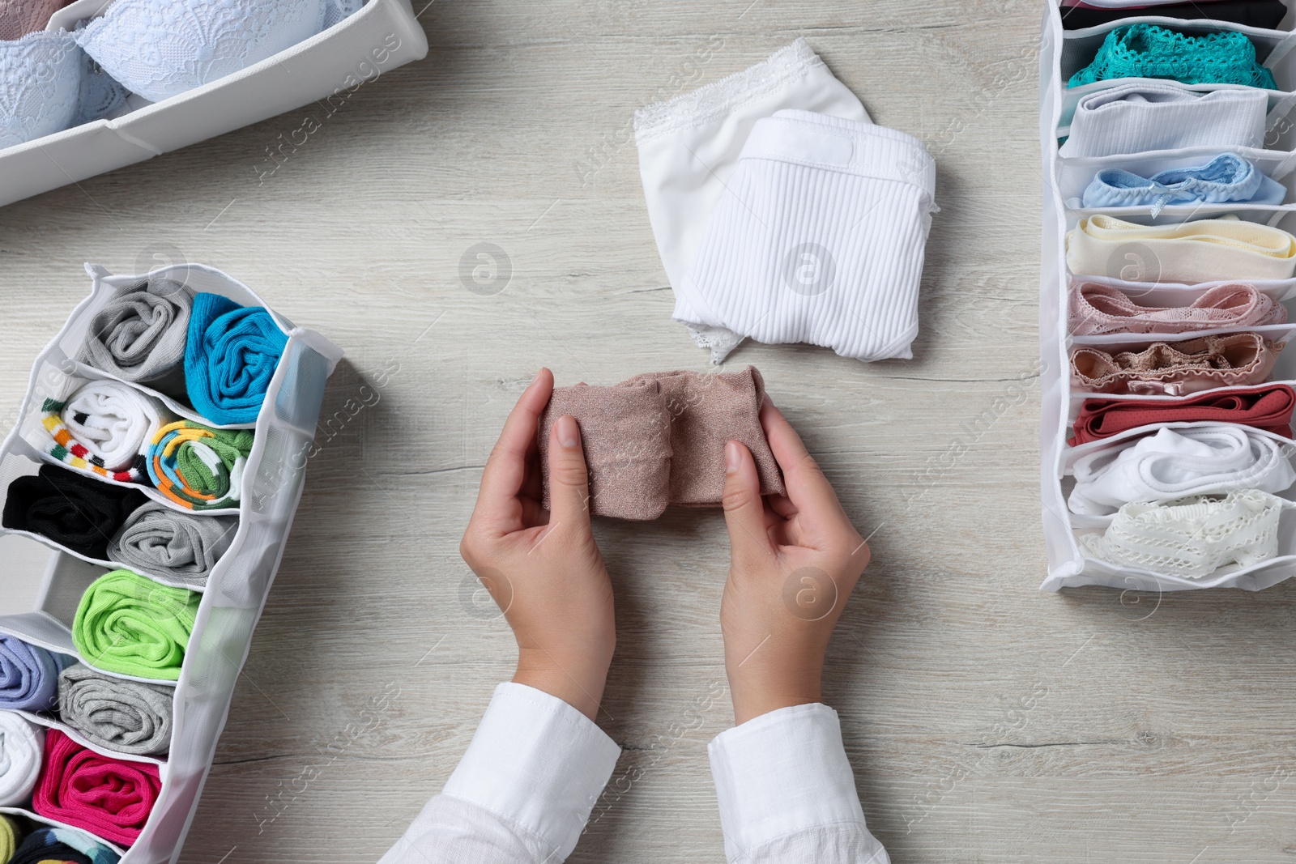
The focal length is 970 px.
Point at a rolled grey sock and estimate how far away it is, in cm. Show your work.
Position in the image: (172, 543)
Opposite edges: (108, 543), (228, 543)
Size in pixels = 228 - 108 = 120 px
Real size: about 6.2 cm
Distance = focal length * real size / size in pixels = 970 * 6.2 / 120 = 50.1 cm
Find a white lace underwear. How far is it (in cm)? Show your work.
Position in the image: (1190, 534)
Opposite edges: (1081, 546), (1276, 524)
Size in pixels = sqrt((1276 - 1081)^2 + (546 - 524)^2) = 196 px
Real size: about 9.7 cm
Distance = focal length * real size / size in pixels = 970 * 9.7 / 196 = 48.0 cm
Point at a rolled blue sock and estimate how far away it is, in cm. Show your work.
Position in the image: (230, 358)
Opposite edges: (228, 423), (231, 300)
Size in pixels = sqrt((231 - 228)^2 + (423 - 300)^2) = 123 px
Real size: about 6.3 cm
Distance = focal length * real size / size in pixels = 970 * 6.3 / 123 = 49.7 cm
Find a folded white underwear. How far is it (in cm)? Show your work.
Position in the image: (713, 153)
Opposite edges: (674, 317), (799, 39)
Size in pixels = sqrt((799 - 674)^2 + (317 - 39)^2) = 305 px
Real size: about 18.4 cm
Distance = focal length * real size / size in pixels = 970 * 18.4 / 305 = 58.5 cm
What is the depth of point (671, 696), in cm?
56.0
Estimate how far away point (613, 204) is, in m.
0.593
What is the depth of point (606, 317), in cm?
58.5
